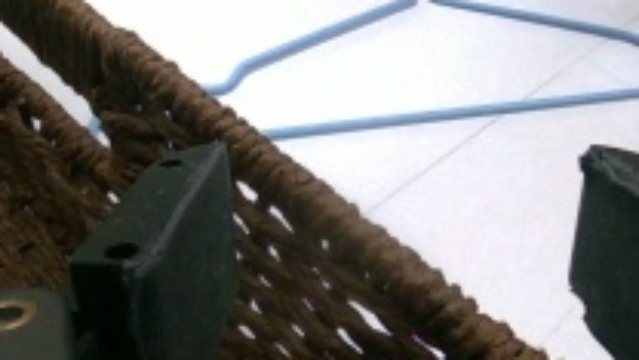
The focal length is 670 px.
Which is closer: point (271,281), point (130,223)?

point (130,223)

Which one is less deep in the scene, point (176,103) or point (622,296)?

point (622,296)

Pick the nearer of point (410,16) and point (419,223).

point (419,223)

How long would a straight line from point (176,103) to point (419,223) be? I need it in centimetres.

15.6 centimeters

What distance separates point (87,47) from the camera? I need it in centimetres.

17.9 centimeters

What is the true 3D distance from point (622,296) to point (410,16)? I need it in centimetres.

32.5 centimeters

